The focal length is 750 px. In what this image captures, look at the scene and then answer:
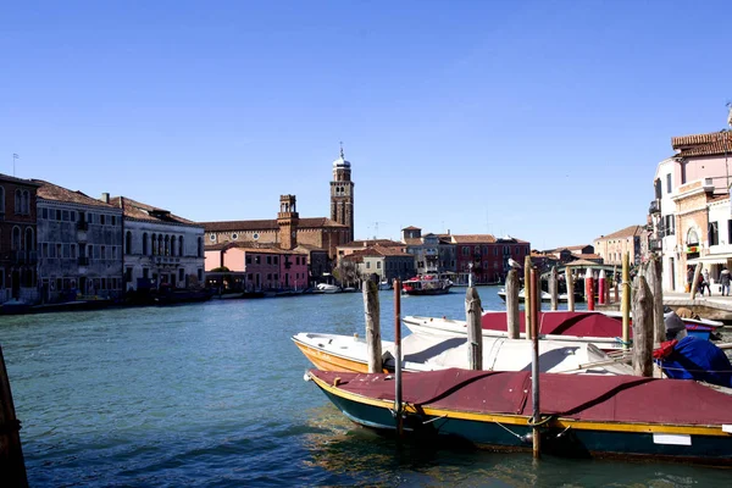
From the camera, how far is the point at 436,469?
30.3ft

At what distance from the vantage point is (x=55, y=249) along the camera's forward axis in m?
45.9

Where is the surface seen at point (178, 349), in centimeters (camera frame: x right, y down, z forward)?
(-572, 322, 2278)

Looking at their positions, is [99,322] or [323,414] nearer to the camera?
[323,414]

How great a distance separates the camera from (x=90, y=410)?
13.2 meters

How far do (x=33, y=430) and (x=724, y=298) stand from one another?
74.6ft

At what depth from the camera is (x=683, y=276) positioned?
3316cm

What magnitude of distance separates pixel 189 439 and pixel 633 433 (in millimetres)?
6173

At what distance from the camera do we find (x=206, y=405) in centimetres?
1352

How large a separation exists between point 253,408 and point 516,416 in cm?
551

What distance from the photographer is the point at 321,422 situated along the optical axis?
468 inches

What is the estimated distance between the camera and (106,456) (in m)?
10.1

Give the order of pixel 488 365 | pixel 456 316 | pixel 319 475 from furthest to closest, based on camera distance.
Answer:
1. pixel 456 316
2. pixel 488 365
3. pixel 319 475

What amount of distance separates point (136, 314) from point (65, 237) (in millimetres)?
9492

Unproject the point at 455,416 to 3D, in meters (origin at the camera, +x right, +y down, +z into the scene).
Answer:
(1.17, 2.24, 9.70)

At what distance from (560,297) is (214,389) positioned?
34759 mm

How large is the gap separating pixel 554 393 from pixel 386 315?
30.9 metres

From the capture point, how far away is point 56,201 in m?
45.7

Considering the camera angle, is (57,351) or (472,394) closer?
(472,394)

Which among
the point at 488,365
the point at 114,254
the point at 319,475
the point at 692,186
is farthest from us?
the point at 114,254

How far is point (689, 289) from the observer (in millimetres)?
31703

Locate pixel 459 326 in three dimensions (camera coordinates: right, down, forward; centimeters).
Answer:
(215, 190, 1717)

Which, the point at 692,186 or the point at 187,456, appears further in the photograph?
the point at 692,186
